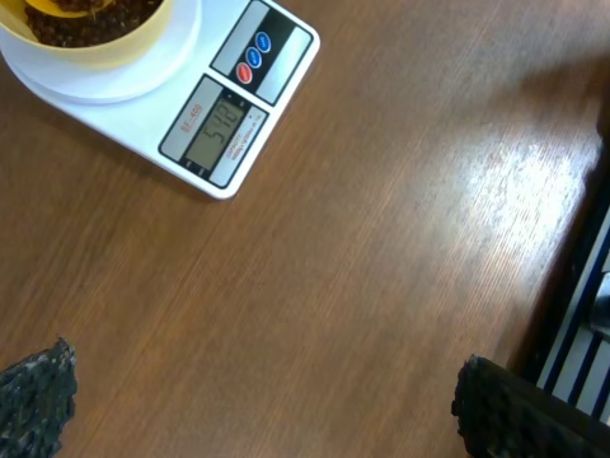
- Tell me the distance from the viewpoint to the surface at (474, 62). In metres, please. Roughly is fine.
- 0.36 metres or so.
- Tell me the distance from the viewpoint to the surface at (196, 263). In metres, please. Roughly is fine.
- 0.30 metres or so.
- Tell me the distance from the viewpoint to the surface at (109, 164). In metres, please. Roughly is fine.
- 0.30 metres or so.
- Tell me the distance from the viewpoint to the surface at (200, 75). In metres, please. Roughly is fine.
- 0.29 metres or so.
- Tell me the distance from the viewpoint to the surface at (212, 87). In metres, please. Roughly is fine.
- 0.30 metres or so.
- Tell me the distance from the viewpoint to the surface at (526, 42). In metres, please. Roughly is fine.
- 0.37 metres or so.
